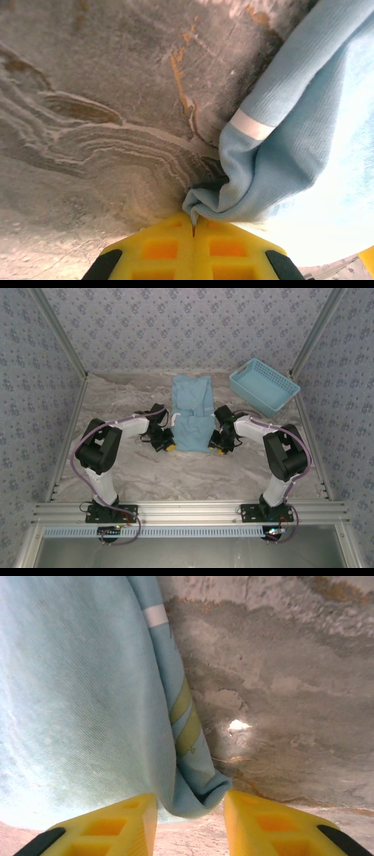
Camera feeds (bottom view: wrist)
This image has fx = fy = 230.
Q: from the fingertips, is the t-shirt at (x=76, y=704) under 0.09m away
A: Yes
